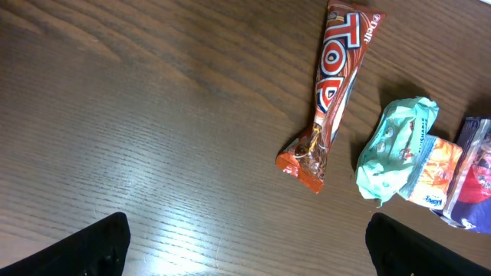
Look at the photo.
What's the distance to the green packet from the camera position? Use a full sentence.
From the lens, the green packet is about 0.240 m away.
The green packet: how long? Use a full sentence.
The estimate for the length of the green packet is 0.109 m.
